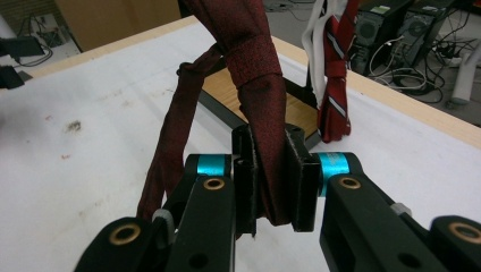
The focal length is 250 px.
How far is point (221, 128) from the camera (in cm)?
31.1
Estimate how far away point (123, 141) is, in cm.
30.8
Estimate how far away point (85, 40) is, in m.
1.585
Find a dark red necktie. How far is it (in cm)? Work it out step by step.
Pixel: (332, 117)
Edges: (332, 140), (340, 18)
Size in the image = sqrt((340 - 332)^2 + (140 - 18)^2) = 122 px
Physical size: about 10.0 cm
Distance = focal length * physical size / size in the image = 250 * 10.0 / 122 = 20.5 cm
